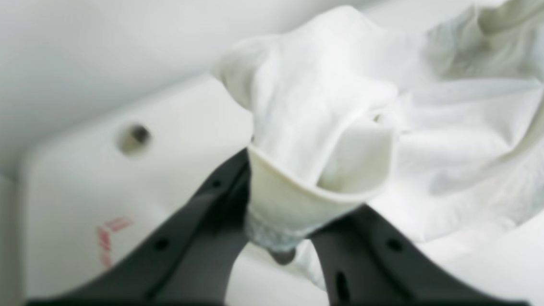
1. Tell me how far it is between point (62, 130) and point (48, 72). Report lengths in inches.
approx 5.8 in
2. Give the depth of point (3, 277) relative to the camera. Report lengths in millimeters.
Roughly 567 mm from the viewpoint.
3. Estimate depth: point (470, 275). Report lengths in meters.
Depth: 0.305 m.
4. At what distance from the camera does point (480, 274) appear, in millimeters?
About 305 mm from the camera.
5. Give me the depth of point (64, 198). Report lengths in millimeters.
Roughly 495 mm from the viewpoint.
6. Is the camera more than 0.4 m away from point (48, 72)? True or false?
True.
